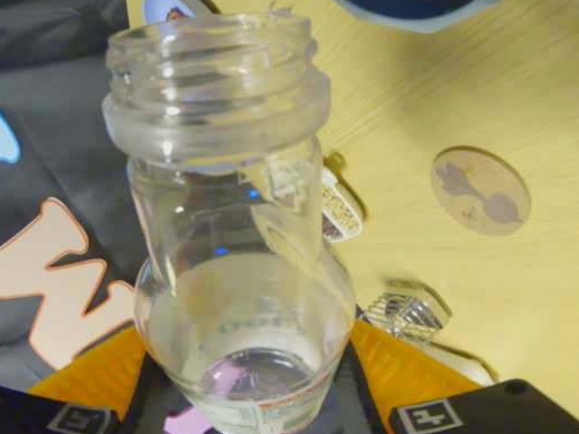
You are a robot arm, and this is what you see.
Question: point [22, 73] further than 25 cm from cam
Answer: yes

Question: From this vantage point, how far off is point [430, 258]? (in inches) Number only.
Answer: 13.8

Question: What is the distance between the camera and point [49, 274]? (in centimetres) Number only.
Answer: 61.8

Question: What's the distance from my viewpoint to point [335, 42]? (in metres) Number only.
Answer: 0.254

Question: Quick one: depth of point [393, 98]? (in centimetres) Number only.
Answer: 25.4

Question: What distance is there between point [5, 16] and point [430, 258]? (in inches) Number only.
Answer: 41.4

